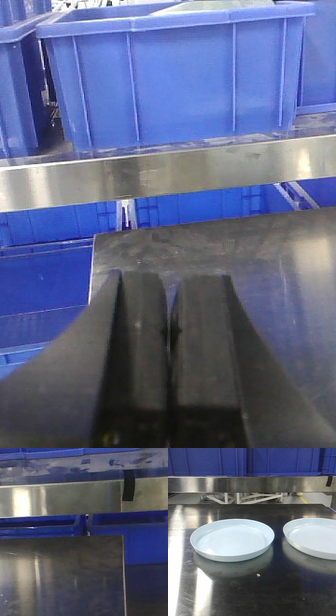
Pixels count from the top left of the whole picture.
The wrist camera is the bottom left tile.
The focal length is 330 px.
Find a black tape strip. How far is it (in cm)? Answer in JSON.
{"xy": [128, 485], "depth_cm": 50.9}
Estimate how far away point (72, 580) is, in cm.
48.9
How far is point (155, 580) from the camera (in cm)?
106.1
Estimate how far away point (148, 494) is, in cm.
51.6
